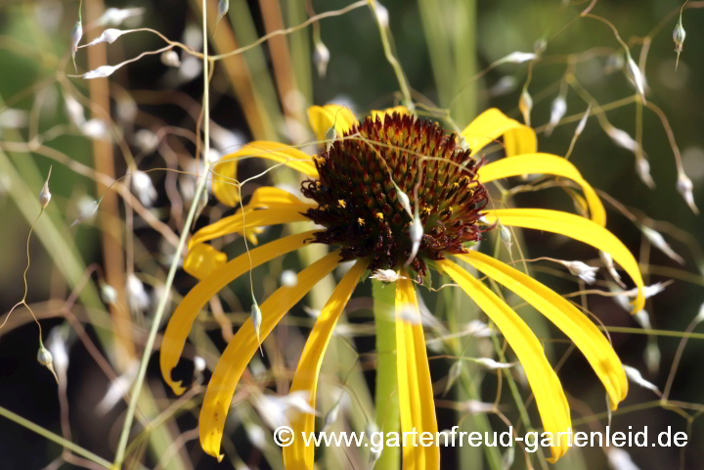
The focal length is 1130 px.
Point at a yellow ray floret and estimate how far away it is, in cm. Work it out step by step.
Position in the image: (248, 349)
Edge pixels: (201, 445), (336, 251)
Apparent span = √((336 − 201)² + (445 − 251)²) = 236 px
Real span ≈ 3.5 cm
Depth = focal length × real span / apparent span = 1130 × 3.5 / 236 = 16.8 cm
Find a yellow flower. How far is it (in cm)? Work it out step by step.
Position in the image: (387, 243)
Edge pixels: (188, 270), (622, 247)
Apparent span = √((622 − 188)² + (270 − 247)²) = 435 px
Real span ≈ 6.9 cm
Depth = focal length × real span / apparent span = 1130 × 6.9 / 435 = 17.9 cm
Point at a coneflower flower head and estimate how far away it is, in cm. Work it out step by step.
Position in the image: (380, 185)
Edge pixels: (302, 189), (484, 195)
Apparent span = √((484 − 302)² + (195 − 189)²) = 182 px
Real span ≈ 2.9 cm
Depth = focal length × real span / apparent span = 1130 × 2.9 / 182 = 18.0 cm
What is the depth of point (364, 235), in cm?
17.7
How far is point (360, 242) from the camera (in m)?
0.177
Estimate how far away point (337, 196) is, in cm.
18.3
